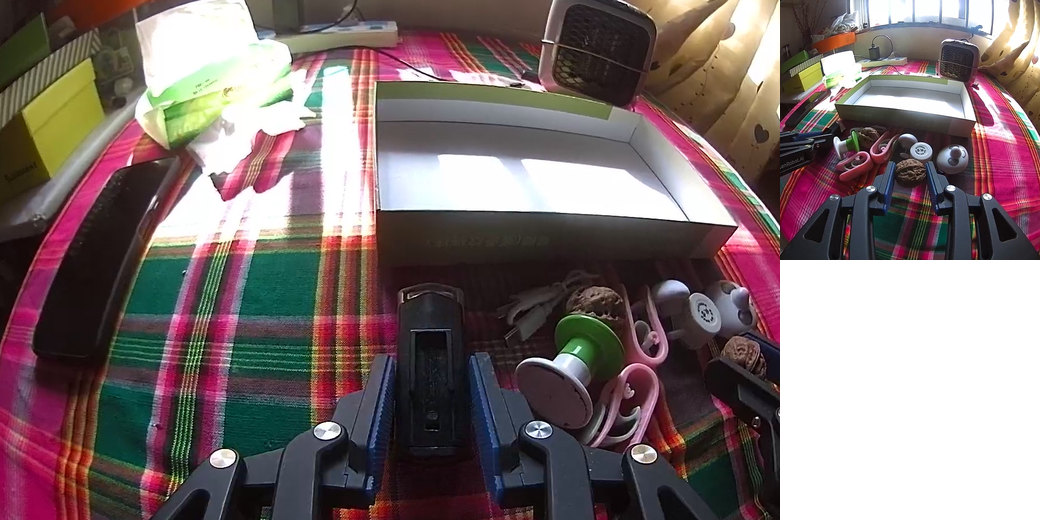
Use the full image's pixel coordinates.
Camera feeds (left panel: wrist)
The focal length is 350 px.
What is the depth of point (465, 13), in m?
0.496
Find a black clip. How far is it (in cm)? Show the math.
Location: (431, 371)
Endpoints: (397, 369), (465, 369)
Span in pixels = 465 − 397 = 68 px
True span ≈ 2.2 cm
Distance = focal length × true span / span in pixels = 350 × 2.2 / 68 = 11.3 cm
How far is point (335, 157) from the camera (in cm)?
21.6
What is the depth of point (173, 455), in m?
0.098
